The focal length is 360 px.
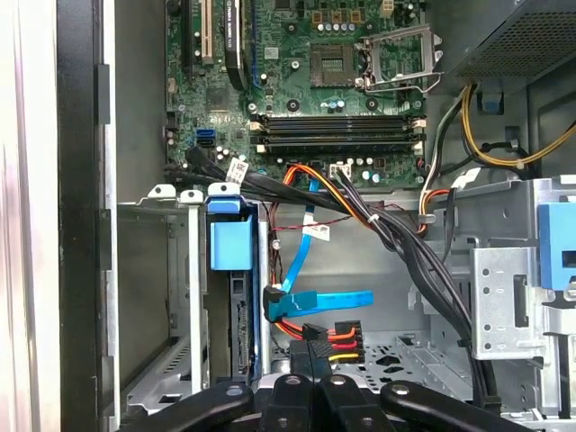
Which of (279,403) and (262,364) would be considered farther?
(262,364)

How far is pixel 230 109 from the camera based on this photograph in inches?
13.36

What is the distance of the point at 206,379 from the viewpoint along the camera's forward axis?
0.199 m

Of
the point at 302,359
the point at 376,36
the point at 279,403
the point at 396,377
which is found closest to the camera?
the point at 279,403

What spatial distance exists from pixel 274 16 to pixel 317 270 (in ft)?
0.823

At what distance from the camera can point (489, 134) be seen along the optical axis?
1.154ft

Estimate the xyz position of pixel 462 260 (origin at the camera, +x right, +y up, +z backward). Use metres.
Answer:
(0.172, -0.040, -0.346)

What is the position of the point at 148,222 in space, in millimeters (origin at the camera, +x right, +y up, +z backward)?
(-115, -2, -298)

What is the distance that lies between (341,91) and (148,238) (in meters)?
0.222

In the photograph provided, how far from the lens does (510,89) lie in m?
0.345

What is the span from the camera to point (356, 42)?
1.119 feet

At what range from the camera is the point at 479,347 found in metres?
0.193

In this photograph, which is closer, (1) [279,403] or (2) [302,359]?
(1) [279,403]

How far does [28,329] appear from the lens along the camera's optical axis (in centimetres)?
35.5

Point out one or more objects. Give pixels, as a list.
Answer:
- red-yellow-black wire [343, 336]

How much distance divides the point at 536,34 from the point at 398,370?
26.6 cm

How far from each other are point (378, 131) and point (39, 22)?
358 millimetres

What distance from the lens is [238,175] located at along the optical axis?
10.62 inches
